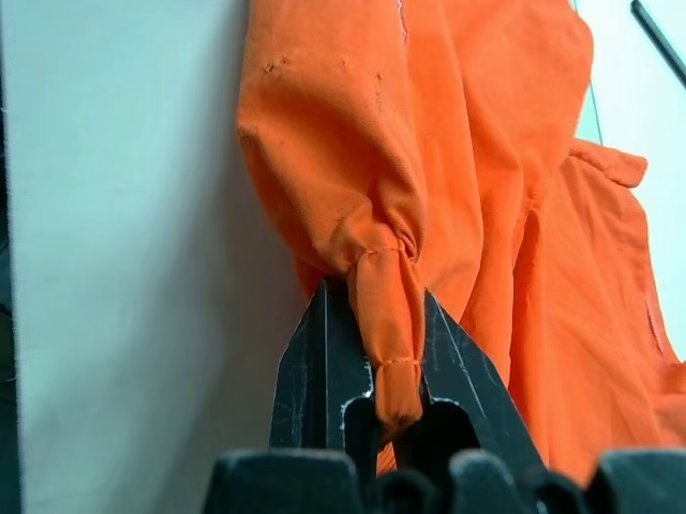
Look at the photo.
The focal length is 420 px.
**Question:** 20 centimetres — is the surface at (397,228) closer than that to the camera? Return a boolean.
**Answer:** True

**Question:** Identify whichever of the surface at (71,180) and the surface at (342,274) lies farther from the camera. Answer in a sentence.
**Answer:** I'd go with the surface at (71,180).

**Question:** What's the camera depth reading for the surface at (17,138)? I need it in centimeters. Answer in a sentence.
**Answer:** That's 12 centimetres.

**Question:** Which of these two is further from the camera: the surface at (614,191), the surface at (282,401)? Answer in a sentence.
**Answer:** The surface at (614,191) is the farther one.

**Question:** the depth at the surface at (422,379)? I need it in centimeters. Tell me briefly.
**Answer:** Roughly 6 centimetres.

